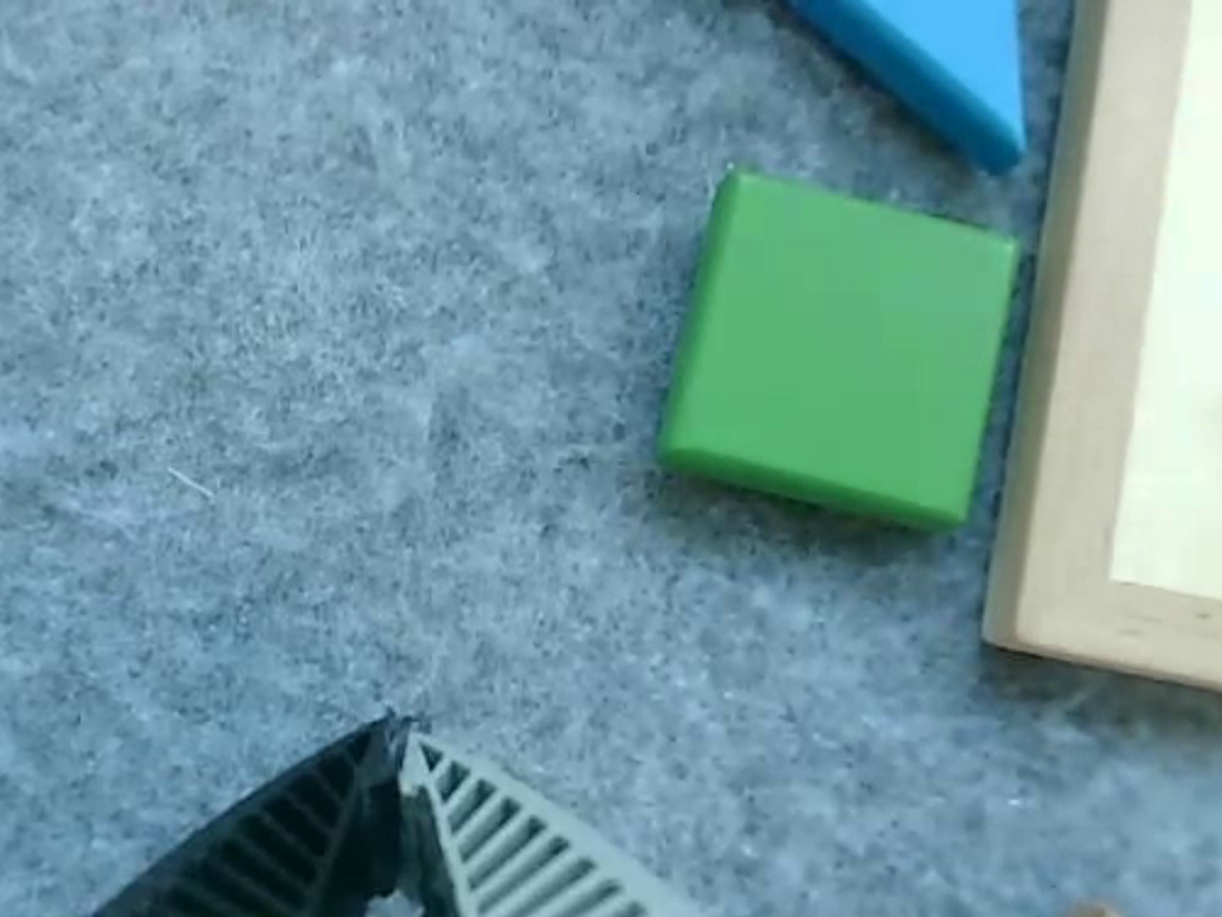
Q1. If you read the photo like a line of Hebrew text, does the green square block located at (845, 330) come before or after the middle?
A1. before

Q2. For a person standing where the camera is and facing the same way, which hand, right or left, is nearer to the green square block located at (845, 330)?
A2. right

